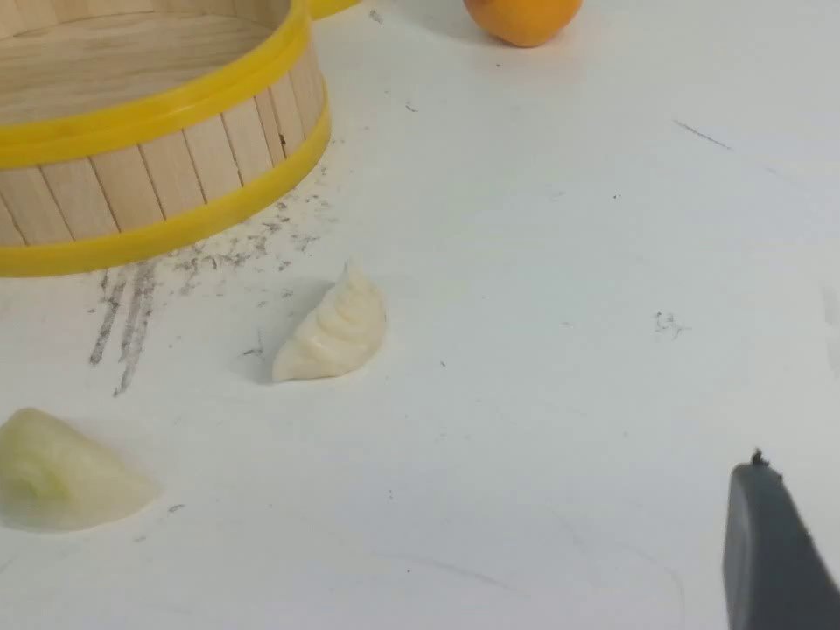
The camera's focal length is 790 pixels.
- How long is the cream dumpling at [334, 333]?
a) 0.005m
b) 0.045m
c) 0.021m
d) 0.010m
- b
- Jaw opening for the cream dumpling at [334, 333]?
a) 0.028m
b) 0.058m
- a
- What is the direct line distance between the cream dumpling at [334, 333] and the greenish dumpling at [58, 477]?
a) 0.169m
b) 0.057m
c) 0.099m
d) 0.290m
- c
